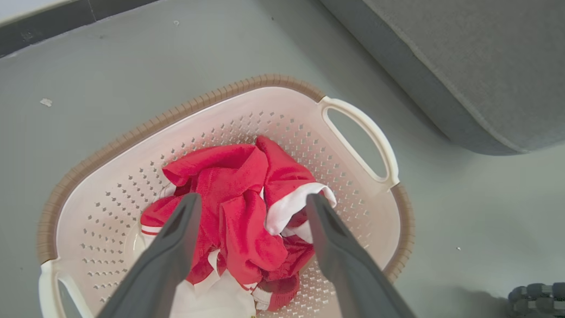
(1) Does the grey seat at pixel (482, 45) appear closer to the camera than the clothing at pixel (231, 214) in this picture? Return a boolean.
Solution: False
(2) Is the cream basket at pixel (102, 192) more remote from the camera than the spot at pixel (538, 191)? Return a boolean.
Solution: False
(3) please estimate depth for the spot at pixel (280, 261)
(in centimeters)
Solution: 24.6 cm
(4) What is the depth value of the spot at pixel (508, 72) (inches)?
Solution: 13.5 in
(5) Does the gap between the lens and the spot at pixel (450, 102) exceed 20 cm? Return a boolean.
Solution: True
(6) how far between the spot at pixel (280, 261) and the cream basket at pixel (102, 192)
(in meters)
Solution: 0.174 m
